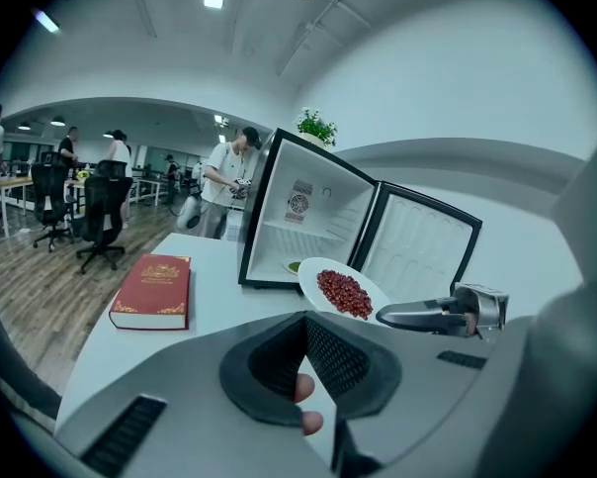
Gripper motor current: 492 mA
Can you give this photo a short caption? Gripper at a table with an open mini fridge
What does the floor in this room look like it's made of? Wood or wood-look planks
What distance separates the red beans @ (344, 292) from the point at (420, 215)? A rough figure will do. 19 inches
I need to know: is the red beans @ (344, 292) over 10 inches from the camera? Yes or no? No
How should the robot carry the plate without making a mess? Keep it level and move slowly so nothing on it slides off.
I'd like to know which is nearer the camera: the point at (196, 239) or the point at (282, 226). The point at (282, 226)
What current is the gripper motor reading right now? The gripper motor current reads 492 mA.
